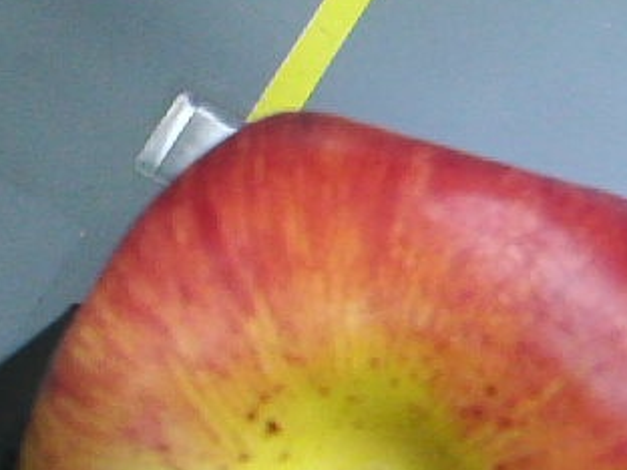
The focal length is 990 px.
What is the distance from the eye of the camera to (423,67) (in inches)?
46.80

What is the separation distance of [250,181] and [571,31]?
1130 mm

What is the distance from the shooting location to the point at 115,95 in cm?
128.1

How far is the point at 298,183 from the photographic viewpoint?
9.4 centimetres

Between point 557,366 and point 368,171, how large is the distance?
0.082ft

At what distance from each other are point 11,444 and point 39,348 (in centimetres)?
1.4

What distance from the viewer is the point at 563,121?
1126mm

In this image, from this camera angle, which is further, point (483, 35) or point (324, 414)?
point (483, 35)

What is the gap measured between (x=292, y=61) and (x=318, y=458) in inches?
45.99

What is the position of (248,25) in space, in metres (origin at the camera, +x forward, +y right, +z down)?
(1.265, -0.085, -0.270)

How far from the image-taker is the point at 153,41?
1.29 m

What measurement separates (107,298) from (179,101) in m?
1.18

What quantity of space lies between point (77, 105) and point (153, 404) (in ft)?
4.09

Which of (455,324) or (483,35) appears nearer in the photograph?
(455,324)

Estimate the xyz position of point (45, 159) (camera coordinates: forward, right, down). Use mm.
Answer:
(1276, -334, -97)

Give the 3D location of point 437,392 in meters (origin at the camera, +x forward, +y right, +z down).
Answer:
(0.087, 0.011, 0.014)

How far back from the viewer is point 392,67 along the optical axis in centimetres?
119.9

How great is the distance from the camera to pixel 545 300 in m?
0.09

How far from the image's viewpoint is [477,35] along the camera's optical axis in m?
1.18

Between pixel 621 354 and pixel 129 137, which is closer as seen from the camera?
pixel 621 354

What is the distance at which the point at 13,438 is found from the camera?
9.4 cm
